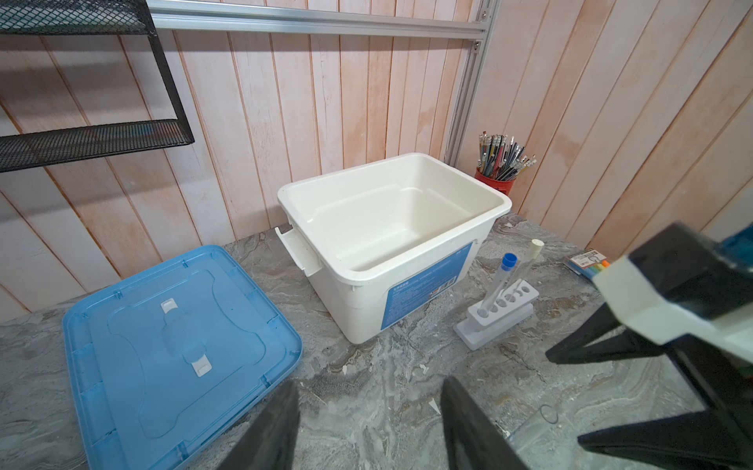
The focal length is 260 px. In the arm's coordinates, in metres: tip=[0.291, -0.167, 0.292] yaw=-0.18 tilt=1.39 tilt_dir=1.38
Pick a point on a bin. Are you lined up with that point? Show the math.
Bin: at (358, 309)
Going straight down, the gripper lands: below the image
Gap right in the image: about -0.005 m
Gap up in the image: about 0.181 m
Image right, in the arm's axes = (cos(yaw), sin(yaw)) = (cos(-0.18), sin(-0.18)) = (0.984, -0.179)
Image up, in the arm's axes = (-sin(yaw), cos(yaw)) = (0.179, 0.984)
Move = gap right * image right + gap up * image up = -0.005 * (0.984, -0.179) + 0.181 * (0.179, 0.984) = (0.027, 0.179) m
Target = tip + move = (0.291, -0.167) + (0.027, 0.179) = (0.318, 0.012) m
Length of the move = sqrt(0.027^2 + 0.179^2) = 0.181 m
Lined up (within 0.02 m)? 0.181 >= 0.02, so no
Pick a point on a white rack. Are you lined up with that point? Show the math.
White rack: at (479, 337)
Going straight down, the gripper lands: below the image
Gap right in the image: about 0.189 m
Gap up in the image: about 0.205 m
Image right, in the arm's axes = (cos(yaw), sin(yaw)) = (cos(-0.18), sin(-0.18)) = (0.984, -0.179)
Image up, in the arm's axes = (-sin(yaw), cos(yaw)) = (0.179, 0.984)
Move = gap right * image right + gap up * image up = 0.189 * (0.984, -0.179) + 0.205 * (0.179, 0.984) = (0.223, 0.168) m
Target = tip + move = (0.291, -0.167) + (0.223, 0.168) = (0.514, 0.001) m
Length of the move = sqrt(0.223^2 + 0.168^2) = 0.279 m
Lined up (within 0.02 m)? 0.279 >= 0.02, so no
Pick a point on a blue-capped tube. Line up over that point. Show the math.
Blue-capped tube: at (499, 281)
Going straight down, the gripper lands: below the image
Gap right in the image: about 0.185 m
Gap up in the image: about 0.207 m
Image right, in the arm's axes = (cos(yaw), sin(yaw)) = (cos(-0.18), sin(-0.18)) = (0.984, -0.179)
Image up, in the arm's axes = (-sin(yaw), cos(yaw)) = (0.179, 0.984)
Move = gap right * image right + gap up * image up = 0.185 * (0.984, -0.179) + 0.207 * (0.179, 0.984) = (0.219, 0.171) m
Target = tip + move = (0.291, -0.167) + (0.219, 0.171) = (0.510, 0.004) m
Length of the move = sqrt(0.219^2 + 0.171^2) = 0.278 m
Lined up before the move (within 0.02 m)? 0.278 >= 0.02, so no
